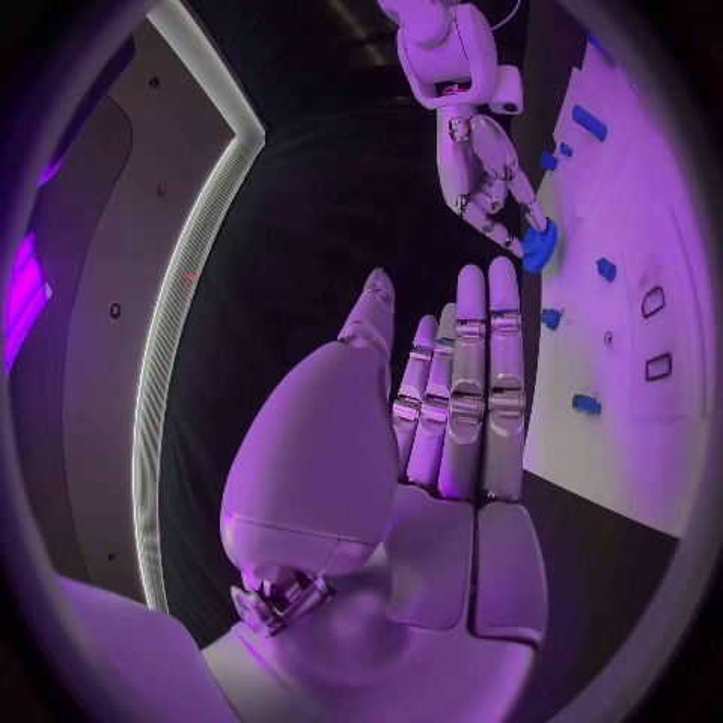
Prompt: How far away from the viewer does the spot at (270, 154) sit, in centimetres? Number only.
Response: 100.5

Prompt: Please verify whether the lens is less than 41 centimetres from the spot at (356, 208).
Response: No.

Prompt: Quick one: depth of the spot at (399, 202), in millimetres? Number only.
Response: 666

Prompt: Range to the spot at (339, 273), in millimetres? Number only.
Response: 684

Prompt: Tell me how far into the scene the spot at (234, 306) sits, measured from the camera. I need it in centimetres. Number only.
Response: 82.7

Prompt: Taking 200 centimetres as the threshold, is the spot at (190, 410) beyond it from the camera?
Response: No.

